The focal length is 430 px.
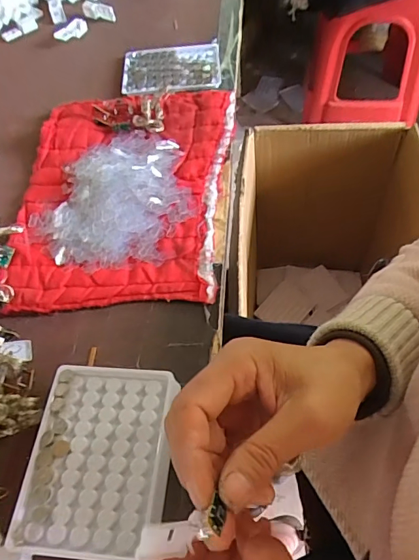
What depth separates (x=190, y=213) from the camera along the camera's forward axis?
0.46 m

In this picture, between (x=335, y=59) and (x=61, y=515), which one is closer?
(x=61, y=515)

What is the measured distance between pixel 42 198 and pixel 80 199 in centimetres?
5.2

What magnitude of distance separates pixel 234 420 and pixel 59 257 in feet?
0.92

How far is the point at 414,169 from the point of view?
0.91 meters

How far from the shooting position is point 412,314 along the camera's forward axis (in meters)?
0.29

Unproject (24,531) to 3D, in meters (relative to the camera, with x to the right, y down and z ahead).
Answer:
(-0.123, 0.167, 0.279)

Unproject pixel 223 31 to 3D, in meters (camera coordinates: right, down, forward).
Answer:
(0.022, -0.382, 0.686)

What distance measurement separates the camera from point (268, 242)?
1.10 m

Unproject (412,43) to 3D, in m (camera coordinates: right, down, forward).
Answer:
(0.593, -0.688, 1.273)

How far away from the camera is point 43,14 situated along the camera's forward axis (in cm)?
73.9

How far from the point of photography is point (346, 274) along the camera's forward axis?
116.6 cm

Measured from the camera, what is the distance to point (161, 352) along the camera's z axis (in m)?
0.38

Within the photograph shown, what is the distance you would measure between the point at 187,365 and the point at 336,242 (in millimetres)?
817

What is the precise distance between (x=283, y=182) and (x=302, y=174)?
45 mm

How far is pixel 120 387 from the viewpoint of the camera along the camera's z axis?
0.33 meters

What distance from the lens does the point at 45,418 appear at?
1.053ft

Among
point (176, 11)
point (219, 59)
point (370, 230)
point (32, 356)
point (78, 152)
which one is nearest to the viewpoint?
point (32, 356)

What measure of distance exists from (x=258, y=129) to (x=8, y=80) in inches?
16.96

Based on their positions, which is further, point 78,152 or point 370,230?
point 370,230

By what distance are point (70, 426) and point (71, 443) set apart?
0.046 feet

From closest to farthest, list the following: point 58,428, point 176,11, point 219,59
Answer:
point 58,428
point 219,59
point 176,11

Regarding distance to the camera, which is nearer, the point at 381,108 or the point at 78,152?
the point at 78,152
